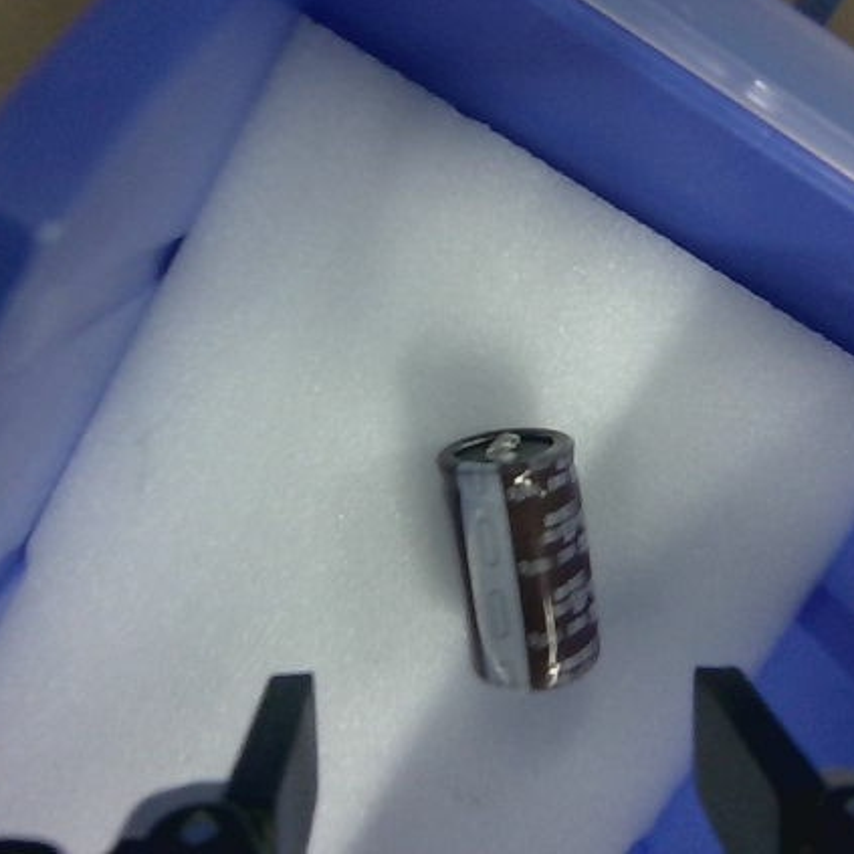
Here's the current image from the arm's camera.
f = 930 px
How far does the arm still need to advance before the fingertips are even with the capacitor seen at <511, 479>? Approximately 2.1 inches
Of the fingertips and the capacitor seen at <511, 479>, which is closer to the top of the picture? The capacitor seen at <511, 479>
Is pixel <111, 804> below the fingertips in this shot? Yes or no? Yes
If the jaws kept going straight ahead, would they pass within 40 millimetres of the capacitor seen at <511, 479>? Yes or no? Yes
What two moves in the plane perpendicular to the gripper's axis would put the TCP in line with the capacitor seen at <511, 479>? 0.2 inches right, 1.2 inches up
